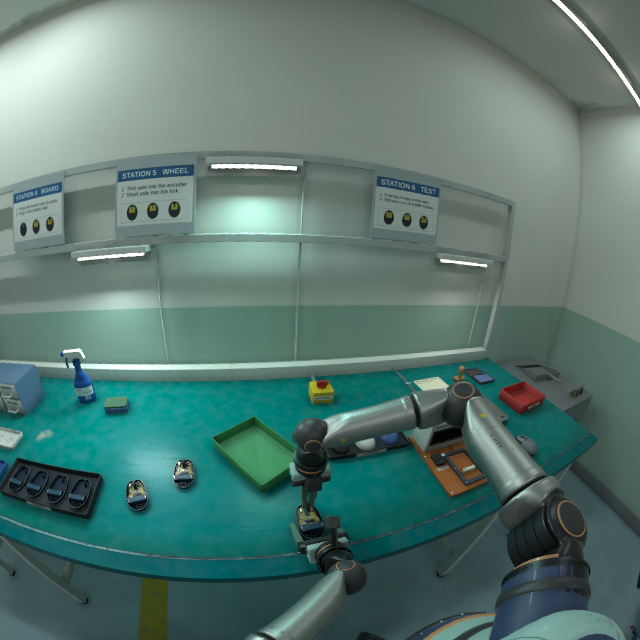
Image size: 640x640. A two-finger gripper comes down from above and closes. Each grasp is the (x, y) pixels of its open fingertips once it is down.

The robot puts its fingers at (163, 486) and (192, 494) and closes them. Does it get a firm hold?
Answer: No

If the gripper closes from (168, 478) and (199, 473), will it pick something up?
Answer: Yes

